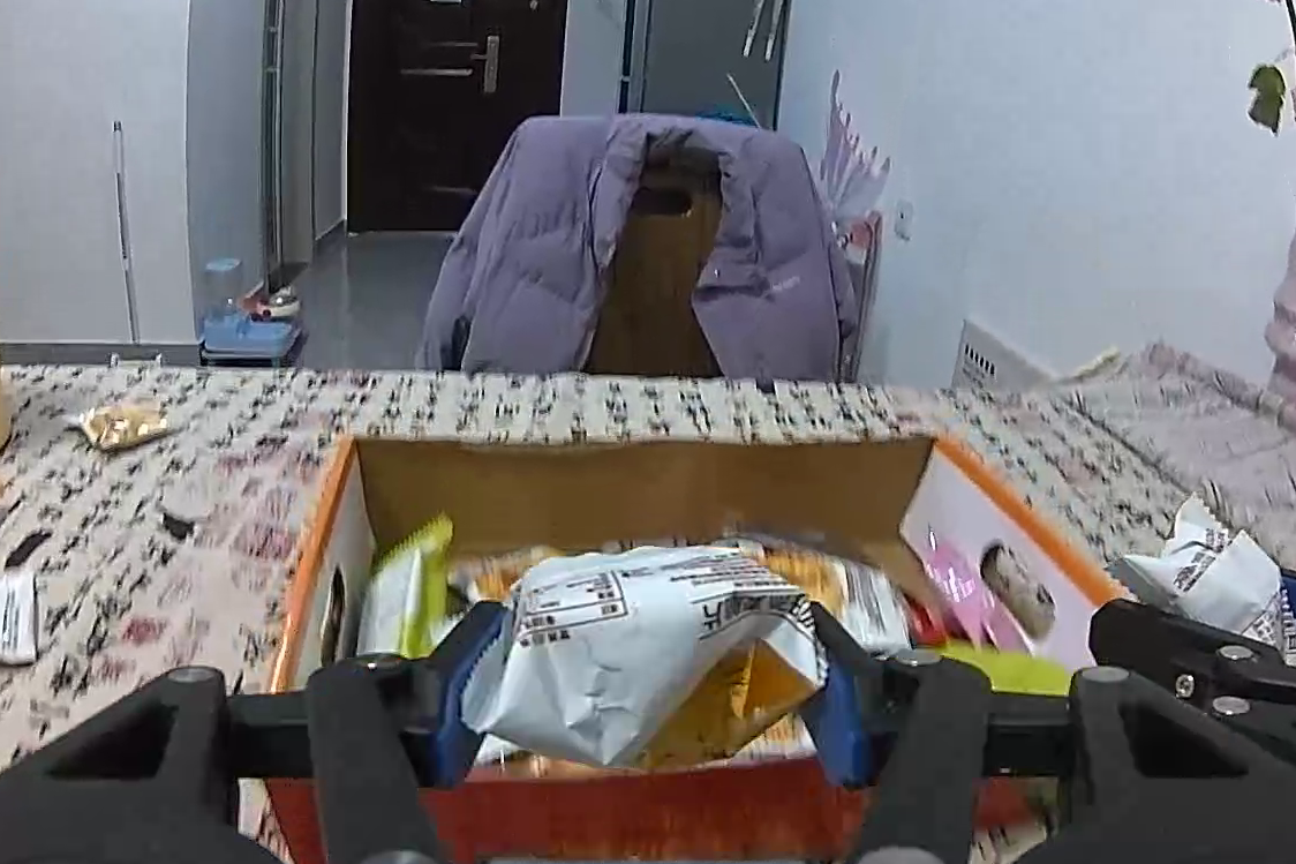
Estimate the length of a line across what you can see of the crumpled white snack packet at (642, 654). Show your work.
Actual size: about 3.6 cm
Edge pixels: (641, 548), (645, 764)
Size in the image = sqrt((645 - 641)^2 + (764 - 548)^2) = 216 px
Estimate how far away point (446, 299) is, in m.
1.251
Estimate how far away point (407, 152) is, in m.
4.457
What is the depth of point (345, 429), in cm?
58.5
